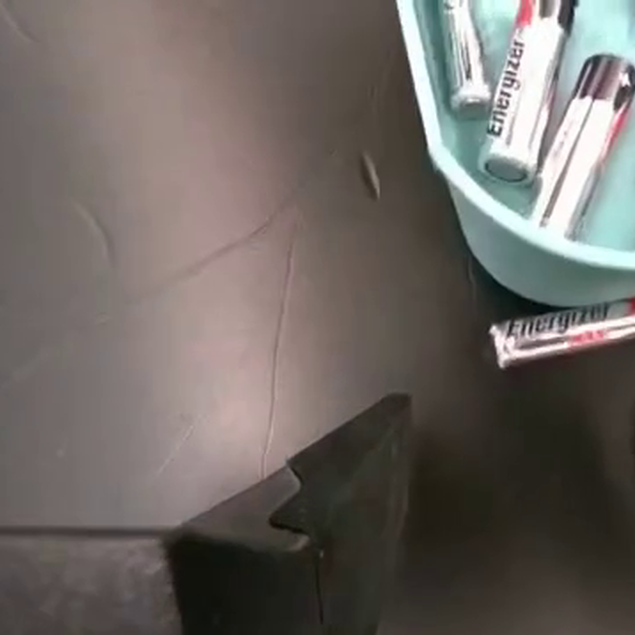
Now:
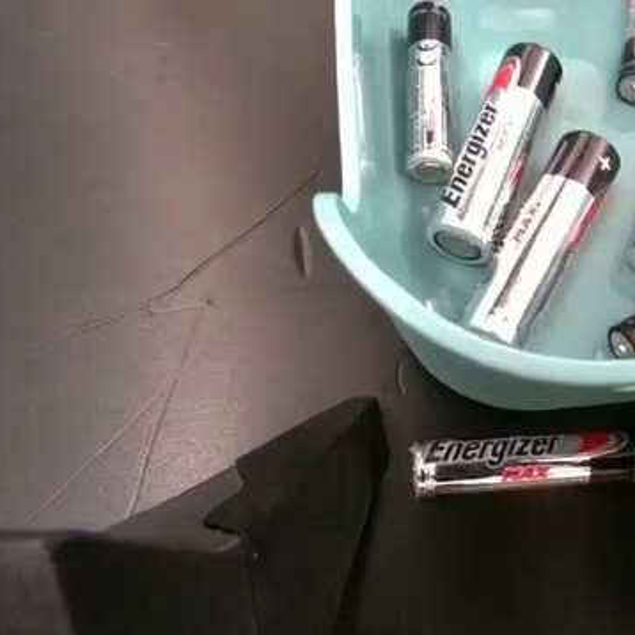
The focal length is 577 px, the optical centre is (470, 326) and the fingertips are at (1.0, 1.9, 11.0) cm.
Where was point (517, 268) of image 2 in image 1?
[559, 183]
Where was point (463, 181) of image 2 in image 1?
[503, 113]
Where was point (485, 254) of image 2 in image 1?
[529, 175]
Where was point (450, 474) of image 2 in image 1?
[527, 345]
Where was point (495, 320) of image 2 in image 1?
[546, 228]
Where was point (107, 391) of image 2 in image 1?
[230, 314]
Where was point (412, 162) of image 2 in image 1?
[455, 101]
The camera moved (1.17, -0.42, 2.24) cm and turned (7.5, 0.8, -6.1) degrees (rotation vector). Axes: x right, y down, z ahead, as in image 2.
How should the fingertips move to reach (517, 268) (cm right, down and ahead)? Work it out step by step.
Same point in image 1: (559, 183)
Lens distortion: small
With the camera's turn undone = (559, 183) rotated by (-7.5, -0.8, 6.1) degrees = (559, 271)
Shift in x = 559 - 517 = 42 px
Pixels from centre = 559 - 470 = 89 px
Depth = (focal length · move right - pixels from centre · move ahead) / shift = (577 · 1.17 - 89 · 2.24) / 42 = (675.09 - 199.36) / 42 = 475.73 / 42 = 11.3 cm
Right of the camera = (x - centre x) · depth / focal length = (517 - 470) · 11.3 / 577 = 0.9 cm
Down from the camera = (y - centre y) · depth / focal length = (268 - 326) · 11.3 / 577 = -1.1 cm
From the fingertips = (right, down, depth) - fingertips = (0.9, -1.1, 11.3) - (1.0, 1.9, 11.0) = (-0.1, -3.0, 0.3) cm
Would closing now pinch that exact spot? no
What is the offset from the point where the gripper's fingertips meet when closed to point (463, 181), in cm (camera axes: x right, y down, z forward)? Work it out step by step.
Same point in image 1: (503, 113)
Lens distortion: small
With the camera's turn undone = (503, 113) rotated by (-7.5, -0.8, 6.1) degrees = (511, 199)
Shift in x = 511 - 463 = 48 px
Pixels from centre = 511 - 470 = 41 px
Depth = (focal length · move right - pixels from centre · move ahead) / shift = (577 · 1.17 - 41 · 2.24) / 48 = (675.09 - 91.84) / 48 = 583.25 / 48 = 12.2 cm
Right of the camera = (x - centre x) · depth / focal length = (463 - 470) · 12.2 / 577 = -0.1 cm
Down from the camera = (y - centre y) · depth / focal length = (181 - 326) · 12.2 / 577 = -3.1 cm
From the fingertips = (right, down, depth) - fingertips = (-0.1, -3.1, 12.2) - (1.0, 1.9, 11.0) = (-1.1, -5.0, 1.2) cm
Would closing now pinch that exact spot? no
